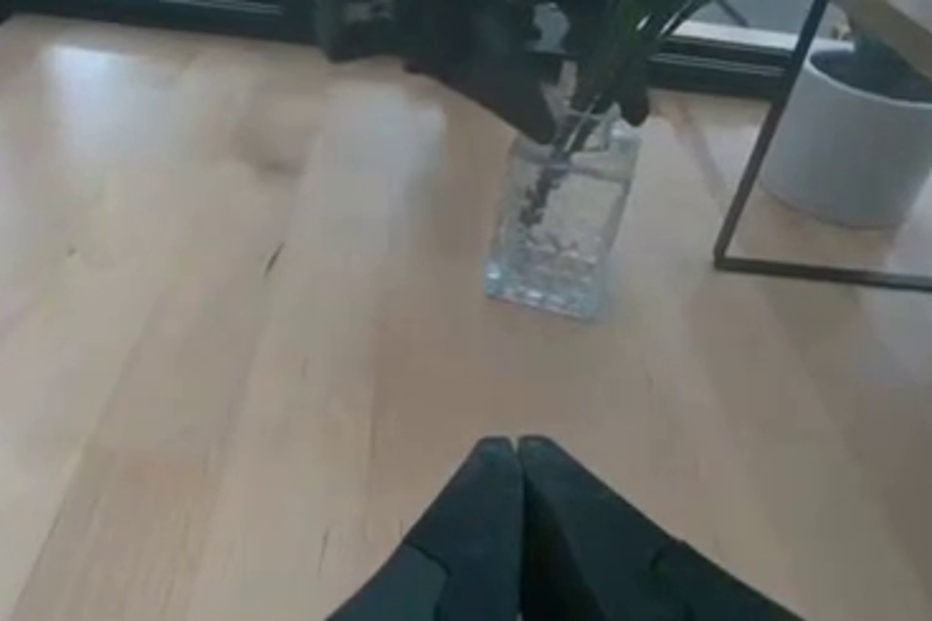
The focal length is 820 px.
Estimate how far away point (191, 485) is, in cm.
26.5
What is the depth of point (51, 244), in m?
0.360
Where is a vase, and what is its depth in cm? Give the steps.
Position in the image: (571, 178)
Edges: (538, 308), (583, 116)
Apparent span = √((583 - 538)² + (308 - 116)²) = 197 px
Physical span ≈ 8.7 cm
Distance from the camera = focal length × physical span / apparent span = 820 × 8.7 / 197 = 36.2 cm
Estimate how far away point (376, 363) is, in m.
0.323
